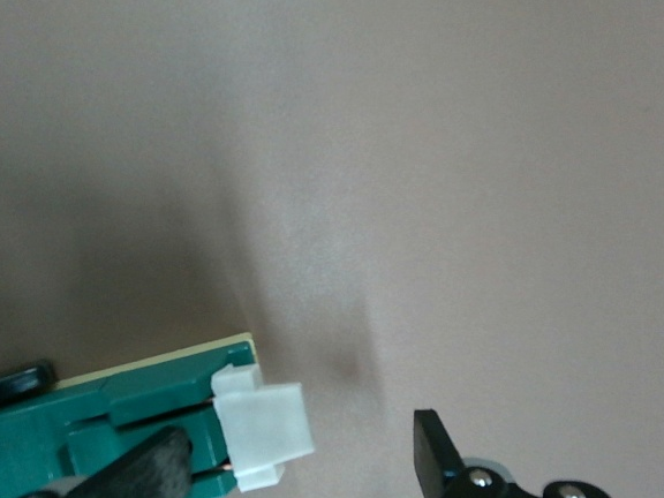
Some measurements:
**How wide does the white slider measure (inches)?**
Roughly 1.0 inches.

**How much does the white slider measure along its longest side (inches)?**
Roughly 1.5 inches.

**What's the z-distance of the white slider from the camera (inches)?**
Roughly 5.5 inches.

